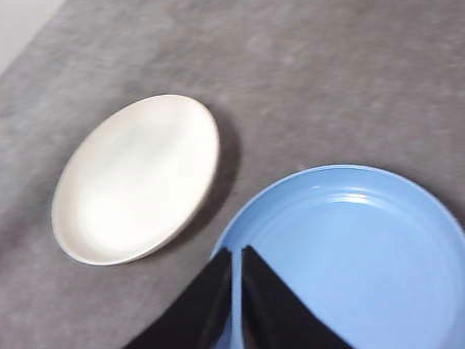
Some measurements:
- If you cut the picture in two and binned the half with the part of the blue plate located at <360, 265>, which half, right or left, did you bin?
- Right
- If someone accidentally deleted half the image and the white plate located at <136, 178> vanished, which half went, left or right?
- Left
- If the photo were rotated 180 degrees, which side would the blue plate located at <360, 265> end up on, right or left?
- Left
